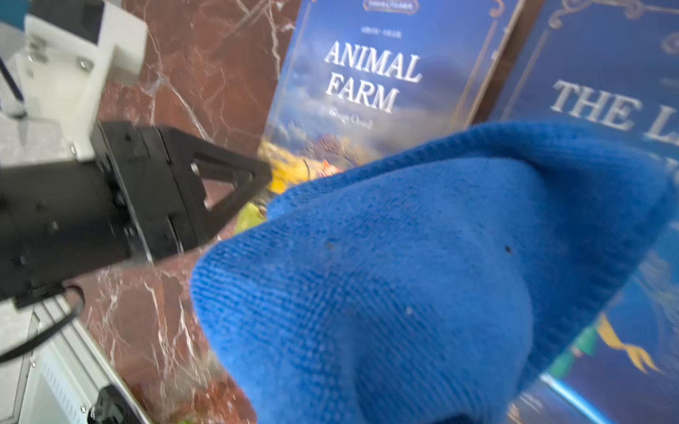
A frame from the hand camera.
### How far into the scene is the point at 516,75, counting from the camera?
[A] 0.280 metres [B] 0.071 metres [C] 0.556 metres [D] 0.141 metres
[D] 0.141 metres

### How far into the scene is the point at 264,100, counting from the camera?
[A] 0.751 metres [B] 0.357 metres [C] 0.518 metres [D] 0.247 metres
[D] 0.247 metres

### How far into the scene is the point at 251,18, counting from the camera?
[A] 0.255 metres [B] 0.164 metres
[A] 0.255 metres

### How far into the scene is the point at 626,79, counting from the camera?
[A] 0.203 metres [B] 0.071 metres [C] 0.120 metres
[C] 0.120 metres

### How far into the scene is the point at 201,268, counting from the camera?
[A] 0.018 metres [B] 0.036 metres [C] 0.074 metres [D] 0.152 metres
[C] 0.074 metres

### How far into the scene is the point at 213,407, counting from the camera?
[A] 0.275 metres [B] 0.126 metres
[A] 0.275 metres

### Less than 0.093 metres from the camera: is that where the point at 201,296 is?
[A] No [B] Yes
[B] Yes

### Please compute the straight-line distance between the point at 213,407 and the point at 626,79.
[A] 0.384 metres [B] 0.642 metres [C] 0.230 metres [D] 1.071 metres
[A] 0.384 metres

